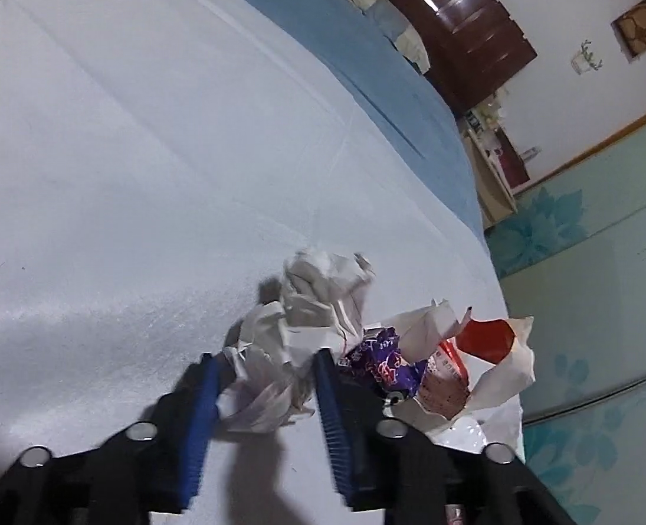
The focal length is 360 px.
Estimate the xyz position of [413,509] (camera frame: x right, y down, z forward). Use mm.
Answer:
(19, 45, 55)

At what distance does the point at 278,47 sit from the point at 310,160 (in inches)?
7.92

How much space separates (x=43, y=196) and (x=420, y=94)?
113.6 centimetres

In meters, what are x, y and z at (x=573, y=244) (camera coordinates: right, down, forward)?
(1.184, -0.095, 1.391)

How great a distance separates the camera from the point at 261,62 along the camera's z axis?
0.317m

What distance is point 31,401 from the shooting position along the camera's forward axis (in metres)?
0.075

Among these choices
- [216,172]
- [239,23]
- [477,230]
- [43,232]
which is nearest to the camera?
[43,232]

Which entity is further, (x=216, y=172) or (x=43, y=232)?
(x=216, y=172)

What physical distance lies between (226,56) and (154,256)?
0.229 meters

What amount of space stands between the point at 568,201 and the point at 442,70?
3.147 feet

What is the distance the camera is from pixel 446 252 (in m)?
0.438

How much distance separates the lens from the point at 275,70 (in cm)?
32.9

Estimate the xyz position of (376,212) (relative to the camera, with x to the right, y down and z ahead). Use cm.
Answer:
(5.0, -4.5, 32.8)

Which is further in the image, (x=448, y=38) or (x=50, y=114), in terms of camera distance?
(x=448, y=38)

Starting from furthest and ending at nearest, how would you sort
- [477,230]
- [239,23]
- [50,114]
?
[477,230] → [239,23] → [50,114]

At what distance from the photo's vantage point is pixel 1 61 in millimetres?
108

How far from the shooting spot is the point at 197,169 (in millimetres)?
182

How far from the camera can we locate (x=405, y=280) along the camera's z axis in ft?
1.001

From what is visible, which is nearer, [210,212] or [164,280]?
[164,280]

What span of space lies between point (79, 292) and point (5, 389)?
44 mm

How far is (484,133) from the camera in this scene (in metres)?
1.688

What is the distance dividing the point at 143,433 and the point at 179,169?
139 millimetres

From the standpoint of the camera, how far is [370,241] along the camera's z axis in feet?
0.946
